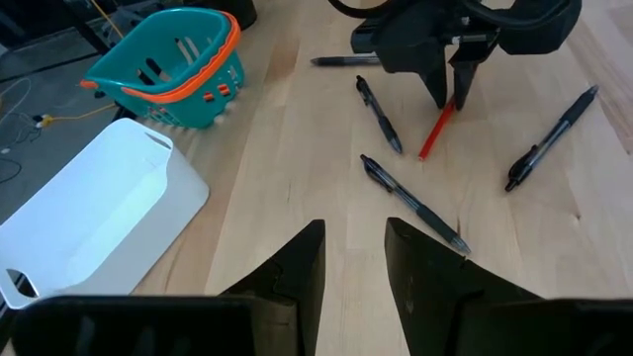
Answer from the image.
Is the surface at (377, 186) or the surface at (406, 95) the nearer one?
A) the surface at (377, 186)
B) the surface at (406, 95)
Answer:
A) the surface at (377, 186)
Is the surface at (18, 73) out past 200 cm from the camera?
A) Yes
B) No
Answer:
A) Yes
does the surface at (93, 109) exceed 600 cm in distance from the camera
A) No
B) Yes
Answer:
A) No
